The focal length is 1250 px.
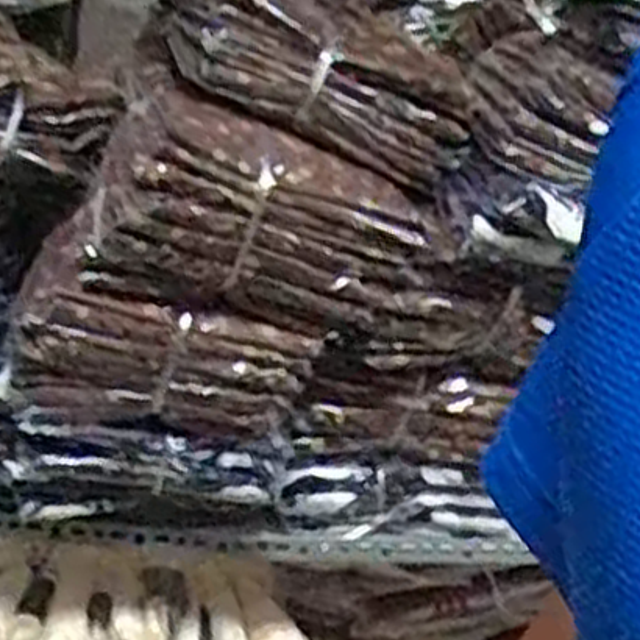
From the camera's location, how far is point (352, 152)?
1.06 metres

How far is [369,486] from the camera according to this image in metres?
1.22

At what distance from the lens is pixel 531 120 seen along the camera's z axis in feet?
3.37

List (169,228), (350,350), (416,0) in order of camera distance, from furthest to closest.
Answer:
(416,0)
(350,350)
(169,228)

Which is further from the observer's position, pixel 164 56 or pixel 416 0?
pixel 416 0

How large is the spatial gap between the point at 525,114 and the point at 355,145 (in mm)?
144

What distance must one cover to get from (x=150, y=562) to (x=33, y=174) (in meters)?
0.50

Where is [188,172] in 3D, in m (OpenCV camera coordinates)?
(-0.103, -0.116, 0.978)

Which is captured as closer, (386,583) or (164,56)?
(164,56)

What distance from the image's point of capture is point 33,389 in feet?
3.49

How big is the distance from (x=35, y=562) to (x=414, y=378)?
0.48 meters

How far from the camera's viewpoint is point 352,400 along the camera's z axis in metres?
1.15

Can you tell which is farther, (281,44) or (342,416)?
(342,416)

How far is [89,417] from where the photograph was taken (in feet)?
3.56

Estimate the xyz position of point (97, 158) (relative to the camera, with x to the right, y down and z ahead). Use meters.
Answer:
(-0.205, -0.149, 1.148)

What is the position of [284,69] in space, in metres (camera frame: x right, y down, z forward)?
(-0.029, -0.209, 1.044)

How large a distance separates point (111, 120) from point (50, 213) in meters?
0.10

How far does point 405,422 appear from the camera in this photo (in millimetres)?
1173

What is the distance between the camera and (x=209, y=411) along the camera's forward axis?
1.09 metres

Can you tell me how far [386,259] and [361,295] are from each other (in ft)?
0.12

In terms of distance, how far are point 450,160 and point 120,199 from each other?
0.29m

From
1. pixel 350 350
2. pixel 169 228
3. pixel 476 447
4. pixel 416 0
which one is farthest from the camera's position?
pixel 416 0

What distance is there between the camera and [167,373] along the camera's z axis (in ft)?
3.47
